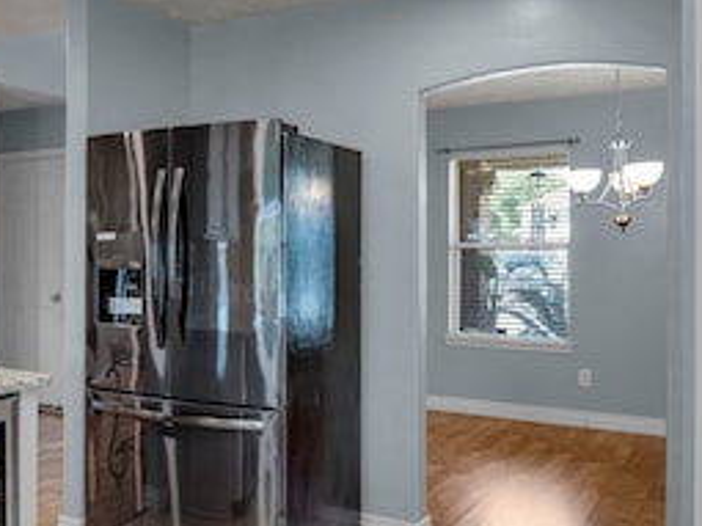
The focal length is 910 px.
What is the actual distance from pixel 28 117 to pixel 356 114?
3.42m

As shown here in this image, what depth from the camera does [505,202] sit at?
24.2 feet

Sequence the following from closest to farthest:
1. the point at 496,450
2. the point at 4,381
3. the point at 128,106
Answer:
the point at 4,381 → the point at 128,106 → the point at 496,450

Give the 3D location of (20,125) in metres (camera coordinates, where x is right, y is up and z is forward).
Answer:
(-2.54, 1.05, 6.64)

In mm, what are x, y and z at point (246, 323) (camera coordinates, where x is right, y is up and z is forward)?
(-406, -226, 3488)

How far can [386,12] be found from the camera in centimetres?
419

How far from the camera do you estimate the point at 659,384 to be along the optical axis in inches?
271

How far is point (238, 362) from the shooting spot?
3515 millimetres

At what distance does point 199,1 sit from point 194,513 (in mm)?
2250

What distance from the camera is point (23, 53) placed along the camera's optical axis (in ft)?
17.8

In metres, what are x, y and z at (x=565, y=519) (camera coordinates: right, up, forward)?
(0.98, -1.20, 4.78)

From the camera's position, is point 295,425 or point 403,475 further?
point 403,475

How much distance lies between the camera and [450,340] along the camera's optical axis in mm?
7523

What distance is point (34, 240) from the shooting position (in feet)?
21.8

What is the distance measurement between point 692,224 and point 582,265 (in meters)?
4.18

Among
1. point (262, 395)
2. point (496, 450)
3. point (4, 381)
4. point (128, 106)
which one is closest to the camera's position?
point (4, 381)

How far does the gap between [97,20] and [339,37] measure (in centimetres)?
114

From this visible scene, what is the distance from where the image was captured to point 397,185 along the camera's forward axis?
4.19 metres

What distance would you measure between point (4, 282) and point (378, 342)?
3772 millimetres

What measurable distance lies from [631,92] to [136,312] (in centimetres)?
444

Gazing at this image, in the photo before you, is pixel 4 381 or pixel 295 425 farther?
pixel 295 425

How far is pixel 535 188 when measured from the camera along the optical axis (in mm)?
7268

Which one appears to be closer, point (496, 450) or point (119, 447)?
point (119, 447)
